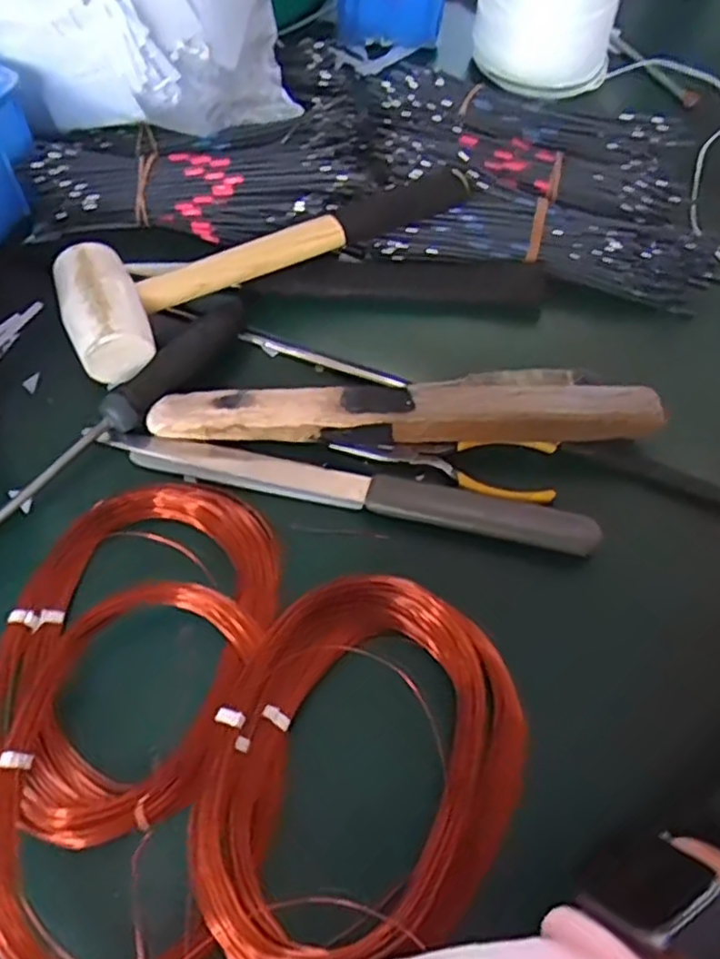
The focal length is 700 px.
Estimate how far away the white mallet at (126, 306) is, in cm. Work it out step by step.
Opposite edges: (83, 369), (457, 169)
Physical size parallel to the image plane ≈ 26.7 cm
Size in pixels = √((457 - 83)² + (369 - 169)²) = 424 px
Depth = focal length · physical size / size in pixels = 700 · 26.7 / 424 = 44.1 cm
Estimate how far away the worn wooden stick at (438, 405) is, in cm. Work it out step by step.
Opposite edges: (152, 405), (662, 405)
Physical size parallel to the image plane ≈ 28.2 cm
Size in pixels = 662 - 152 = 510 px
Depth = focal length · physical size / size in pixels = 700 · 28.2 / 510 = 38.7 cm
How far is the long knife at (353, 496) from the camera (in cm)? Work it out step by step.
Opposite edges: (101, 439), (601, 540)
Physical size parallel to the image plane ≈ 27.0 cm
Size in pixels = √((601 - 101)² + (540 - 439)²) = 510 px
Depth = focal length · physical size / size in pixels = 700 · 27.0 / 510 = 37.1 cm
